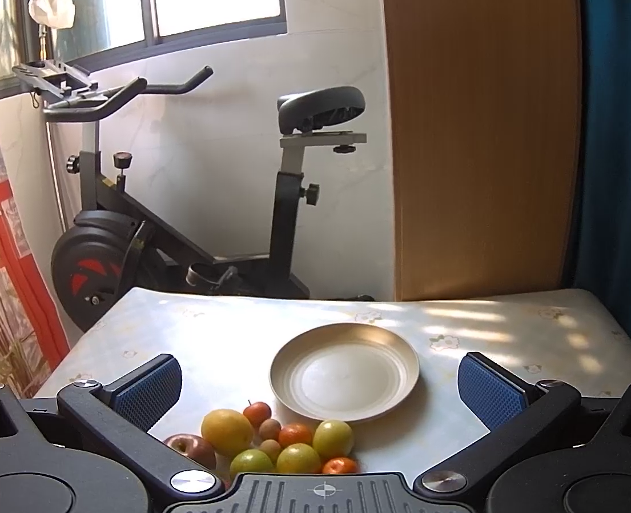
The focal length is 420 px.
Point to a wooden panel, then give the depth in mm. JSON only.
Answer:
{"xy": [475, 86], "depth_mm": 574}

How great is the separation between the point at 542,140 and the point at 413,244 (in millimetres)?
279

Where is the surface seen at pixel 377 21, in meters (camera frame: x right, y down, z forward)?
(0.171, -0.661, 1.066)

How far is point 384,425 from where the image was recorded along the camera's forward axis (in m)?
0.475

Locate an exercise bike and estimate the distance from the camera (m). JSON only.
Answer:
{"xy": [286, 224], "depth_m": 1.063}

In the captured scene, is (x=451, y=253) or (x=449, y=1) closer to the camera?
(x=449, y=1)

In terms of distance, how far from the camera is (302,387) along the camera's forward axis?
0.547 m

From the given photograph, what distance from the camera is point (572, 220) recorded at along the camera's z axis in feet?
2.120

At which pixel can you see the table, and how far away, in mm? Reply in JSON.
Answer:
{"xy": [538, 332], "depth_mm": 587}

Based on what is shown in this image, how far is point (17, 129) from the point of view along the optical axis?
112.8 cm

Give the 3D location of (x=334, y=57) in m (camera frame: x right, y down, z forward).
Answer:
(0.052, -0.566, 1.129)

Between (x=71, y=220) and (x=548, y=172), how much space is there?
1.488 metres

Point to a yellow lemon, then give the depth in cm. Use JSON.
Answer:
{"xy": [226, 432], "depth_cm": 43.2}

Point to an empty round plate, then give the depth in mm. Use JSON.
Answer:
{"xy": [344, 386], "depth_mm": 539}

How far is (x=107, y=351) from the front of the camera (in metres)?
0.651

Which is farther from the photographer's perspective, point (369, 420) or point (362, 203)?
point (362, 203)

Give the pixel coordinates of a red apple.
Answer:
(191, 447)

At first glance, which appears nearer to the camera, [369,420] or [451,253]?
[369,420]

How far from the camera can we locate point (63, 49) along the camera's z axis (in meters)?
1.309

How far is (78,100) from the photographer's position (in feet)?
2.877

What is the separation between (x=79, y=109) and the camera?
0.778 m

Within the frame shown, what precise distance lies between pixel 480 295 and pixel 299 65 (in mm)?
825

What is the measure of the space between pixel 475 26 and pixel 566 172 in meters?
0.279
